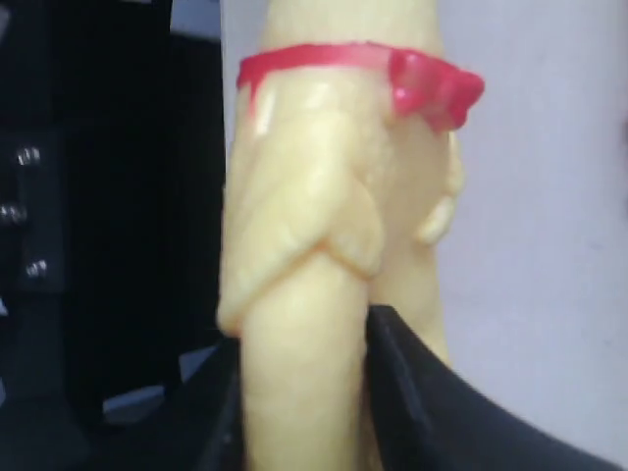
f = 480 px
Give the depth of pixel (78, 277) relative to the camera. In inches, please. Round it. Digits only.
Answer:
9
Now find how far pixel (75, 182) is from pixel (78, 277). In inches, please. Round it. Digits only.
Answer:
2
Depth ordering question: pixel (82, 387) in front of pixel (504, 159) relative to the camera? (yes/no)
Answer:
no
